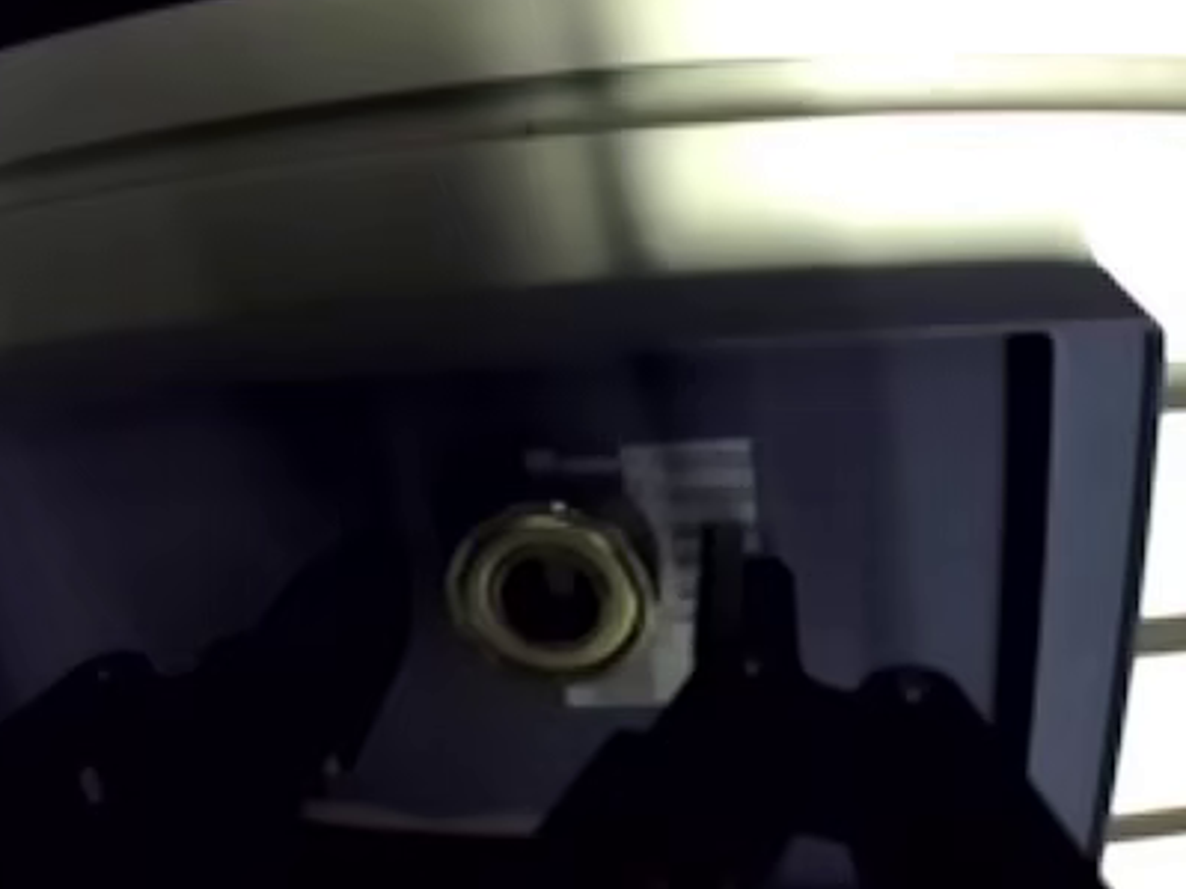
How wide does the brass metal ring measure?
3.2 centimetres.
